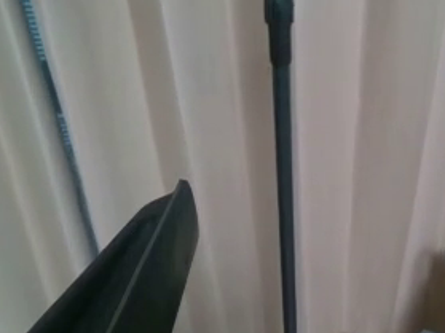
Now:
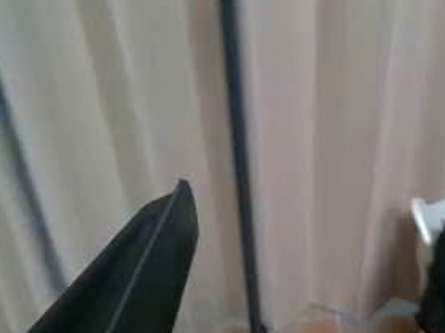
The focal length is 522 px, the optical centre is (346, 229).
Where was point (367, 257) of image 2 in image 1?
[401, 293]
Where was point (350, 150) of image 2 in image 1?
[388, 192]
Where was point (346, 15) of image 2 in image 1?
[391, 66]
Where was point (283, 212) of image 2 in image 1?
[321, 249]
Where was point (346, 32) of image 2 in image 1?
[390, 82]
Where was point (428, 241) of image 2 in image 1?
out of view
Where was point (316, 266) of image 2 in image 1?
[350, 298]
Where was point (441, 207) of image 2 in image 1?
out of view
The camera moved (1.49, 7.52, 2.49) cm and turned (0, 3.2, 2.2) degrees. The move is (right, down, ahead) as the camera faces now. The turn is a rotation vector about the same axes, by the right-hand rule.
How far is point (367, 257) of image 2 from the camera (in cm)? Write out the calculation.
Same point in image 1: (401, 293)
Lens distortion: small
Corrected for the turn = (401, 293) rotated by (0, -3.2, -2.2) degrees = (374, 291)
Disparity in y = 291 - 257 = 34 px
Pixels from centre = 291 - 229 = 62 px
Depth = (focal length · move down - pixels from centre · move ahead) / disparity = (522 · 7.52 - 62 · 2.49) / 34 = (3925.44 - 154.38) / 34 = 3771.06 / 34 = 110.9 cm
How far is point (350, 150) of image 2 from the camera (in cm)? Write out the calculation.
Same point in image 1: (388, 192)
Lens distortion: small
Corrected for the turn = (388, 192) rotated by (0, -3.2, -2.2) degrees = (357, 191)
Disparity in y = 191 - 150 = 41 px
Pixels from centre = 191 - 229 = -38 px
Depth = (focal length · move down - pixels from centre · move ahead) / disparity = (522 · 7.52 - (-38) · 2.49) / 41 = (3925.44 - (-94.62)) / 41 = 4020.06 / 41 = 98.1 cm
